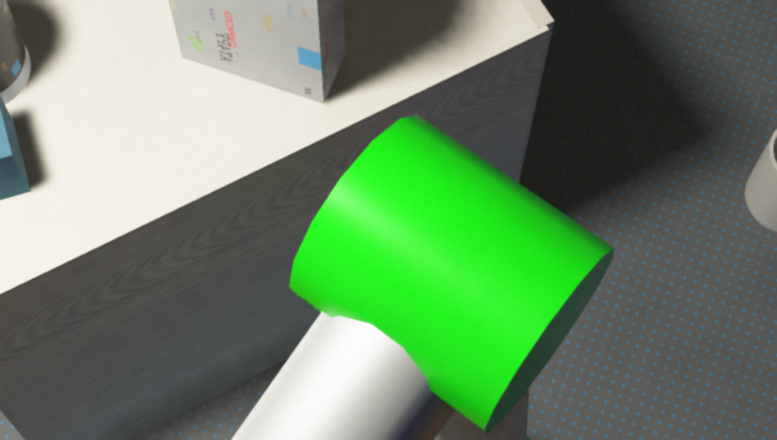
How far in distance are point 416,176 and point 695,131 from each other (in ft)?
2.937

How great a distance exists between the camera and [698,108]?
133.3cm

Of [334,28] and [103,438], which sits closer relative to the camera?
[334,28]

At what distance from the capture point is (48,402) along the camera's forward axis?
41.19 inches

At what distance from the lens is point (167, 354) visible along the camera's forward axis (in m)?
1.084

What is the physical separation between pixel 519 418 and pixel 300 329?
0.502 meters

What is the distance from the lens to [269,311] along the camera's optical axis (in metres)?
1.116

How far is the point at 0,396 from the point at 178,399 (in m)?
0.213

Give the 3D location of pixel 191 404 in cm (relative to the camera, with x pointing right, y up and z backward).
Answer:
(-16.2, -15.2, -121.1)

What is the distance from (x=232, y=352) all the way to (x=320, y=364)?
674 millimetres

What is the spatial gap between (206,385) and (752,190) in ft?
1.632

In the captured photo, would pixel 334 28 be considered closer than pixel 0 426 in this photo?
Yes

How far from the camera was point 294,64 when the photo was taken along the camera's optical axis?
87.8 centimetres

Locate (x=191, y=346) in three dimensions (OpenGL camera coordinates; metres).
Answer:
(-0.147, -0.094, -1.095)

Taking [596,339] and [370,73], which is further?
[596,339]

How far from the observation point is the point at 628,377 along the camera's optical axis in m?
1.232

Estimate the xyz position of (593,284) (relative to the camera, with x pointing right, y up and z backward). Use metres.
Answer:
(0.069, -0.022, -0.498)

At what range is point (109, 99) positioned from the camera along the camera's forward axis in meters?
0.913

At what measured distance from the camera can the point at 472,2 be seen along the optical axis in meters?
0.943

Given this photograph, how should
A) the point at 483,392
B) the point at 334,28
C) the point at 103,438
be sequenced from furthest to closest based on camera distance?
the point at 103,438 > the point at 334,28 > the point at 483,392

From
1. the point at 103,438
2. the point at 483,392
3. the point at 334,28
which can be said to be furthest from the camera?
the point at 103,438

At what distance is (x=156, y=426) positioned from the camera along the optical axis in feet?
3.974

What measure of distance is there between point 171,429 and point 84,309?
11.56 inches
